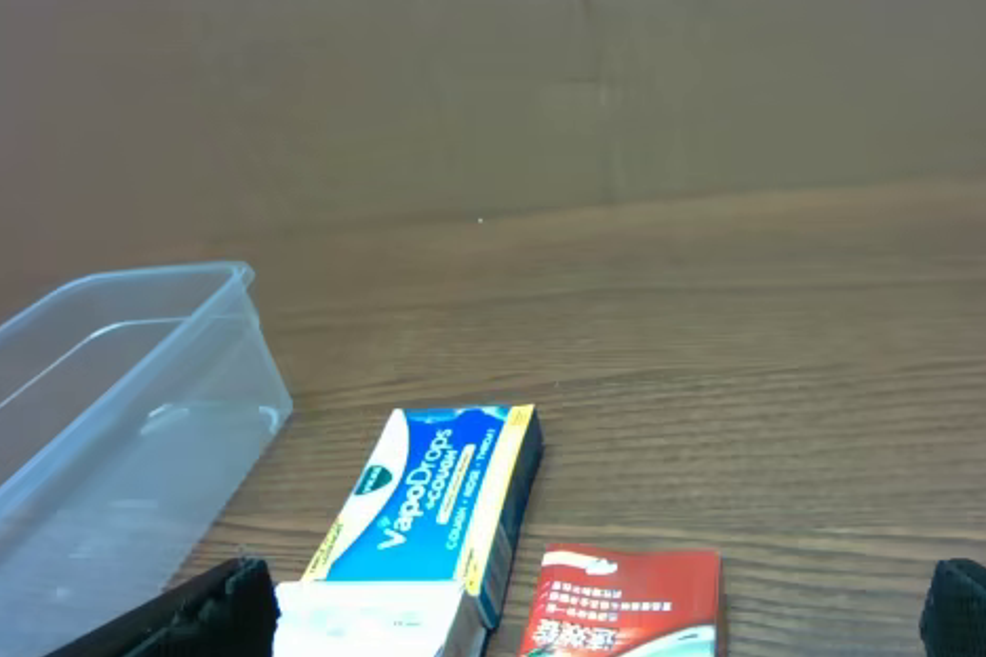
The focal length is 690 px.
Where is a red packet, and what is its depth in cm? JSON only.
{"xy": [618, 645], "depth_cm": 23.5}
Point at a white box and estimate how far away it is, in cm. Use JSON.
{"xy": [363, 655], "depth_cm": 24.2}
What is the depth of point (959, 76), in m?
0.522
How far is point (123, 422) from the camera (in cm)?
29.7
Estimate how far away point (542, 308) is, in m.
0.495
